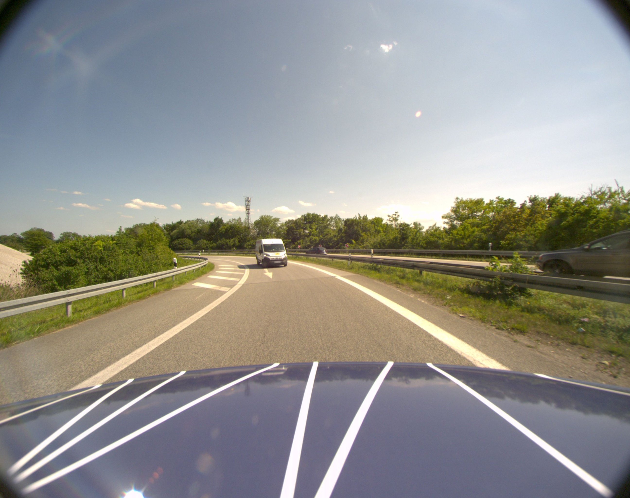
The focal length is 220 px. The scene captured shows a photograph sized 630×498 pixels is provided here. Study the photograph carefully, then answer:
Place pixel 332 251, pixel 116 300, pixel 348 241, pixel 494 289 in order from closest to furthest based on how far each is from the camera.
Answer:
pixel 494 289, pixel 116 300, pixel 332 251, pixel 348 241

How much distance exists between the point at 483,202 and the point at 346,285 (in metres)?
25.5

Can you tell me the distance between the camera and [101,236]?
20817mm

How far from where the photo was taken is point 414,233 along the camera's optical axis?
30.0m

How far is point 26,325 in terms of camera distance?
19.5 ft

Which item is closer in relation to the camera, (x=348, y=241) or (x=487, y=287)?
(x=487, y=287)

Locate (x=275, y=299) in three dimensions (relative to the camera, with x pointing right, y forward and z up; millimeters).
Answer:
(-1368, 7329, -1586)

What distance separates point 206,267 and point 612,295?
75.5ft

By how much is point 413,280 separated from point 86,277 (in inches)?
753

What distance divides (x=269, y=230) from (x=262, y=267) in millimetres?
49393

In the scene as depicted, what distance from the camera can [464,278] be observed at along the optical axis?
665 cm

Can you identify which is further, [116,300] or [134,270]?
[134,270]

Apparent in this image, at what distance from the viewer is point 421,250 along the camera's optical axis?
2259 centimetres

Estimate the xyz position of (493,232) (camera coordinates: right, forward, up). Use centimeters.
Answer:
(1536, 1918, 165)

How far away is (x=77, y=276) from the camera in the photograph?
11.3 meters

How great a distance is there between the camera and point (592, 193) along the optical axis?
51.2 ft

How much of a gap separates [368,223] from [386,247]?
43.1 ft

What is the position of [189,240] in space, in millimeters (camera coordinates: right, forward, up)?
(-45138, 78671, 3864)

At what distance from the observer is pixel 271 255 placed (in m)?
17.9

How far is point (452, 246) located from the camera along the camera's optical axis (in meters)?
20.9

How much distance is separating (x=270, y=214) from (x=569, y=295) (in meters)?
71.0

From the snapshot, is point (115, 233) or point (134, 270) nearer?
point (134, 270)

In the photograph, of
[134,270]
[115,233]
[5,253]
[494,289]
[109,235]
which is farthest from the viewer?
[5,253]
